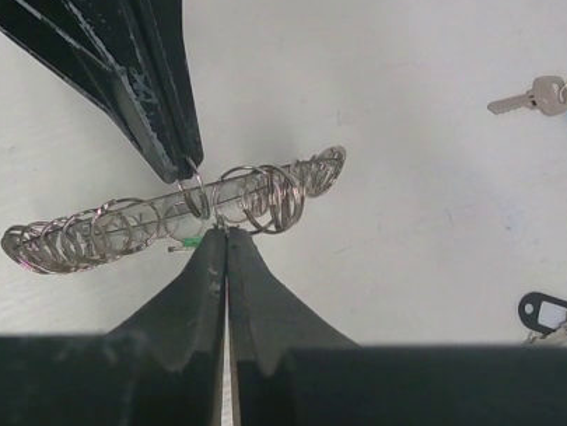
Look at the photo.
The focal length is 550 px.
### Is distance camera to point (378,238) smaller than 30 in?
Yep.

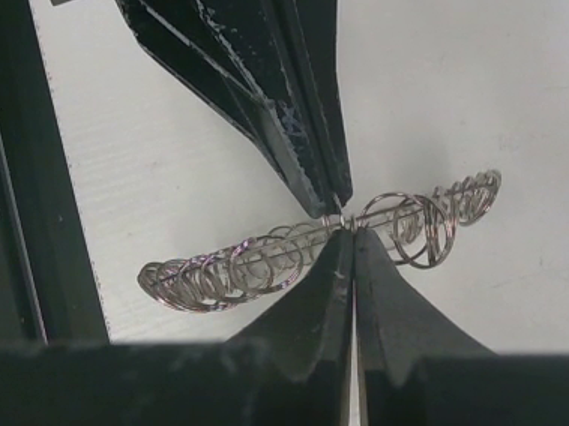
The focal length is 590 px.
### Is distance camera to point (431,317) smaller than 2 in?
Nope.

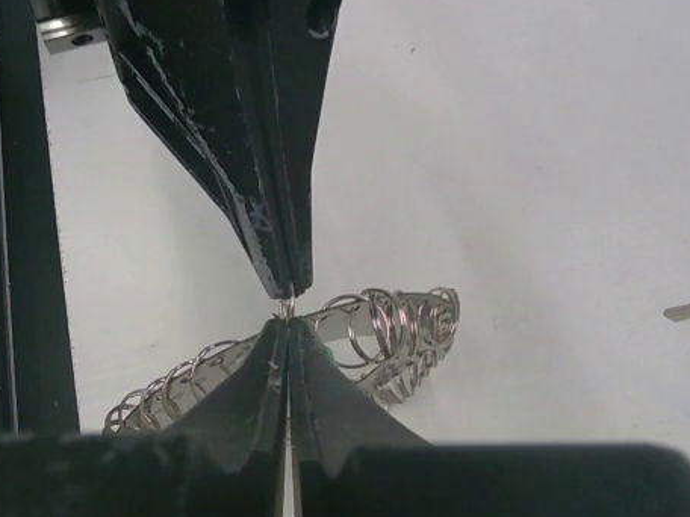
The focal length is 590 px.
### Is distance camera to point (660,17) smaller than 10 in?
Nope.

